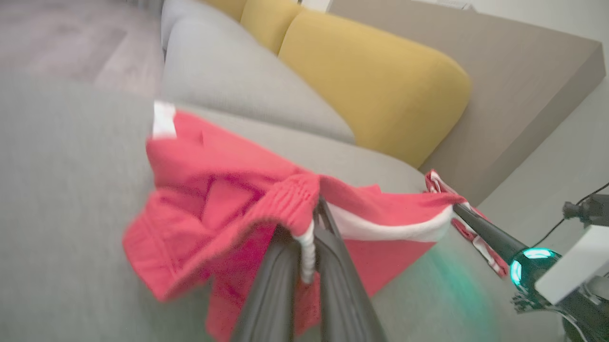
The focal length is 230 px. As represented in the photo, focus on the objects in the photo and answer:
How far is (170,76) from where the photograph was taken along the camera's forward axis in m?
0.640

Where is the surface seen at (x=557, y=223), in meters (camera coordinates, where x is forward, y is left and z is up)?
(0.803, -0.922, -0.155)

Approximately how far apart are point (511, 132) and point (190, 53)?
3.441ft

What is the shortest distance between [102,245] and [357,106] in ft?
2.835

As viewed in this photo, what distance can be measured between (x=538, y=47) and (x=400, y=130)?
49.7cm

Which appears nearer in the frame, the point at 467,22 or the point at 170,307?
the point at 170,307

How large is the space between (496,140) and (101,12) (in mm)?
2784

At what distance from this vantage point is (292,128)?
0.639 metres

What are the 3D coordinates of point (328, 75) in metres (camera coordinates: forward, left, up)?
(1.041, -0.108, 0.478)

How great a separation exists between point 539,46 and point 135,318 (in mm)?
1123

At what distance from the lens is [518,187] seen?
90.9 centimetres

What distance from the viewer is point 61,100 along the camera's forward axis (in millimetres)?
226

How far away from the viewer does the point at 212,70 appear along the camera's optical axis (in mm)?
608

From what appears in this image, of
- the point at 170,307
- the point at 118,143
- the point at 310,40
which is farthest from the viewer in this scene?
the point at 310,40

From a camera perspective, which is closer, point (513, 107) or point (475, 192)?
point (513, 107)

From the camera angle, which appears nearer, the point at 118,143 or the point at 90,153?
the point at 90,153

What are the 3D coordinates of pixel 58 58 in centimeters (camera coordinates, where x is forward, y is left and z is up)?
(98.3, 111.1, 56.0)

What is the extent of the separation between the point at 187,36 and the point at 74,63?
24.60 inches

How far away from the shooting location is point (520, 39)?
72.8 centimetres

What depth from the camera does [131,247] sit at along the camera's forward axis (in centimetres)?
12.1

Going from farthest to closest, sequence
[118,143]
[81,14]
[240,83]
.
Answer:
[81,14] > [240,83] > [118,143]

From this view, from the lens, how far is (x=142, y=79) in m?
1.168

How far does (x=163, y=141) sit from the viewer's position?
15.4 cm
